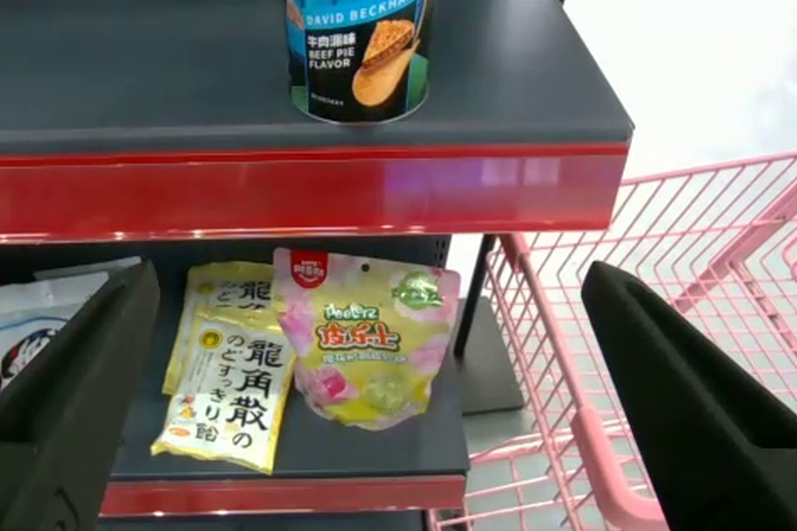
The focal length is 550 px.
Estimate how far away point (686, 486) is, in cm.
8.9
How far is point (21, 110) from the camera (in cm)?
27.7
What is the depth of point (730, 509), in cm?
7.9
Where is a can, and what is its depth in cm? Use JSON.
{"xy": [358, 37], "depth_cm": 22.4}
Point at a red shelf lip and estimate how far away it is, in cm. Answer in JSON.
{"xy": [137, 499], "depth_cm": 59.5}
